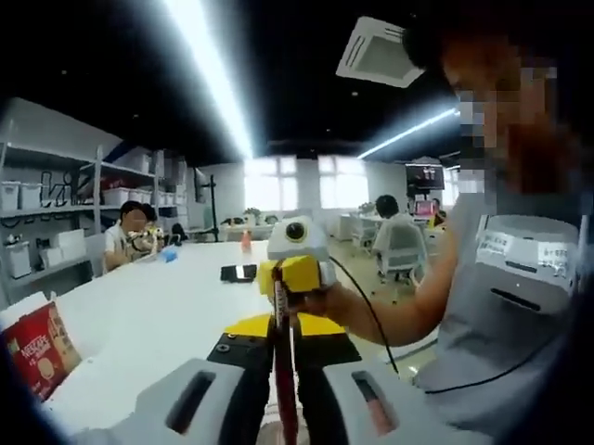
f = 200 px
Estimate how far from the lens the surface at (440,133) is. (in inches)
122.9 inches.
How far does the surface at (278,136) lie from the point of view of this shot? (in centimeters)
393.7 centimeters.
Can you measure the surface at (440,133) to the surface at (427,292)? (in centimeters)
473.3 centimeters.
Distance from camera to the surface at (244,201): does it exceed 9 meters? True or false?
False.
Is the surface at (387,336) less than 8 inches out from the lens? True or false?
False.
